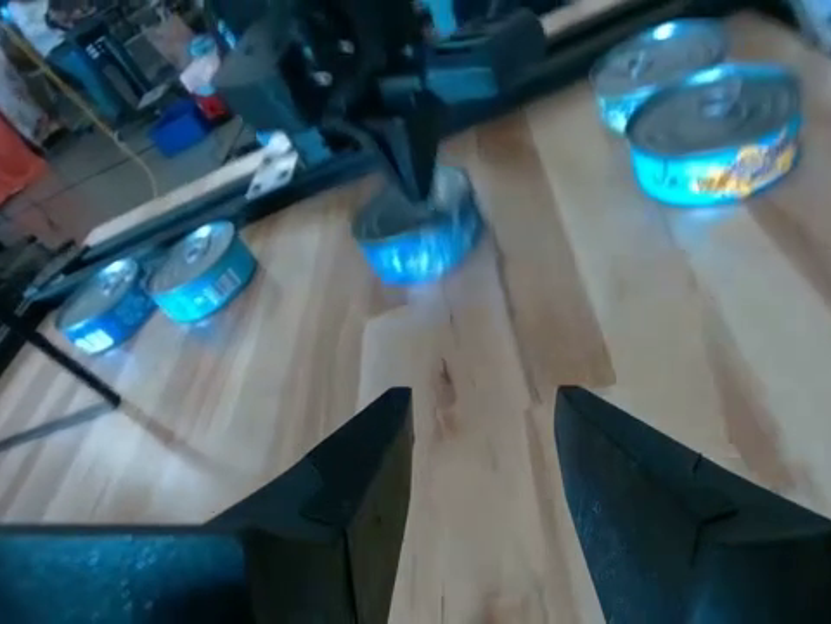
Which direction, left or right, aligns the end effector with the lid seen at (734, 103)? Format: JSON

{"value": "right"}

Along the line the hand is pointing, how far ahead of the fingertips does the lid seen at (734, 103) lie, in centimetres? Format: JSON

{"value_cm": 21.5}

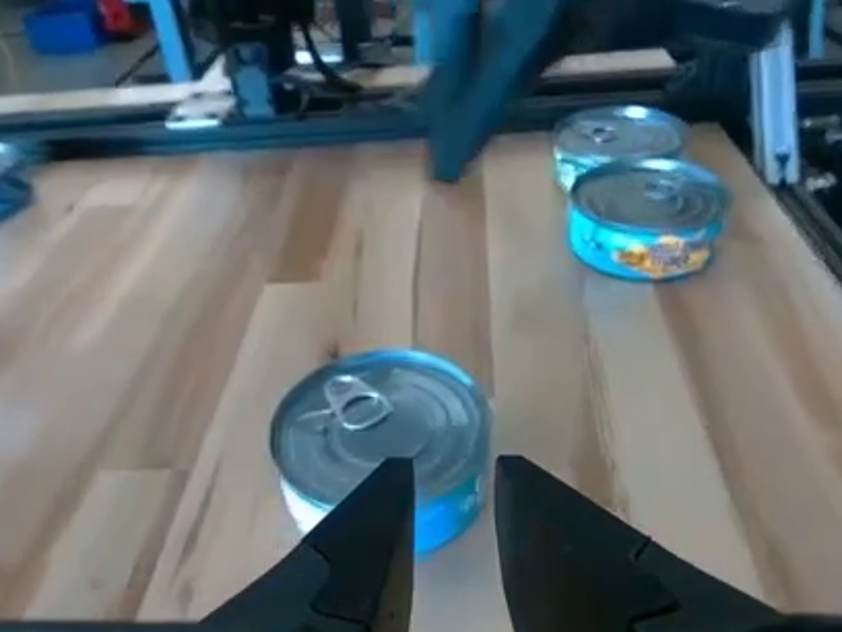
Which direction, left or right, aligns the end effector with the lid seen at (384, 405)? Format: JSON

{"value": "left"}

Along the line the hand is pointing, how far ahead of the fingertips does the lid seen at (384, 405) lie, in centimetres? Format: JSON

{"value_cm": 12.0}

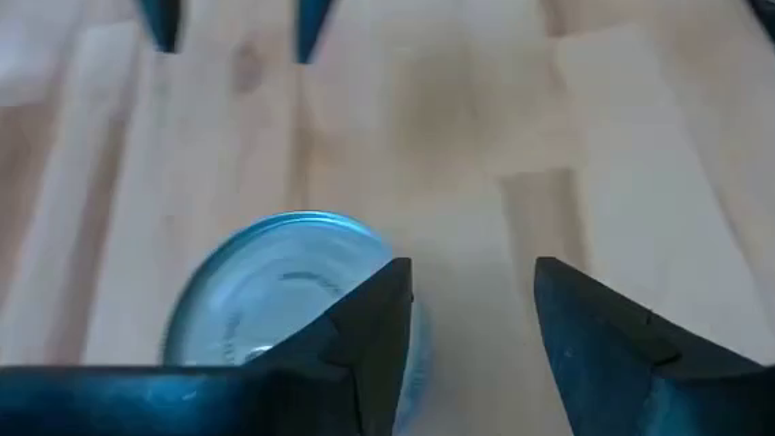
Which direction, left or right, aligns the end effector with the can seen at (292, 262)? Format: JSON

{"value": "left"}

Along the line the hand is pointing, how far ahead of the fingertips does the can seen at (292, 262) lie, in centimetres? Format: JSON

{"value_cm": 5.7}

